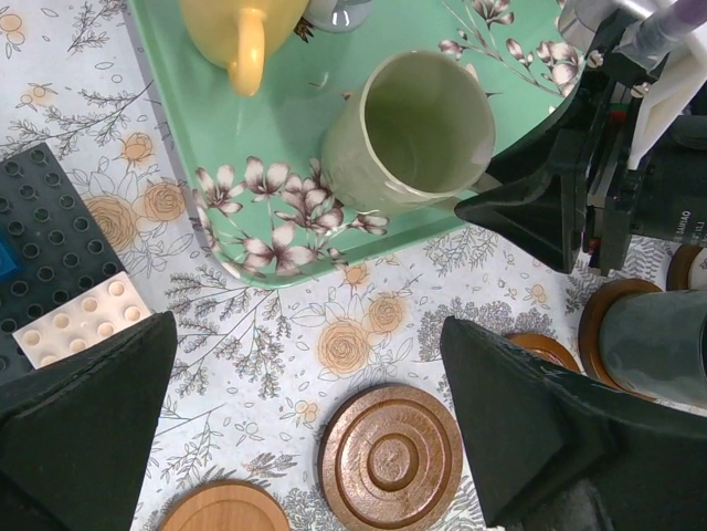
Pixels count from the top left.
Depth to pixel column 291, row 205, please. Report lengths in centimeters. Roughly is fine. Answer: About 34 cm
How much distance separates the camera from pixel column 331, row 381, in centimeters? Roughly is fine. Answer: About 34 cm
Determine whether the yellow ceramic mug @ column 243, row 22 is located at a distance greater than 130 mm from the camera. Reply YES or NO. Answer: YES
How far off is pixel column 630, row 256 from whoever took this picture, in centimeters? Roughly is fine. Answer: About 45 cm
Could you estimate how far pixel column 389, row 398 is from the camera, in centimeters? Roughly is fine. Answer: About 34 cm
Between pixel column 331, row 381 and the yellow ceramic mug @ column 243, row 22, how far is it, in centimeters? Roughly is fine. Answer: About 23 cm
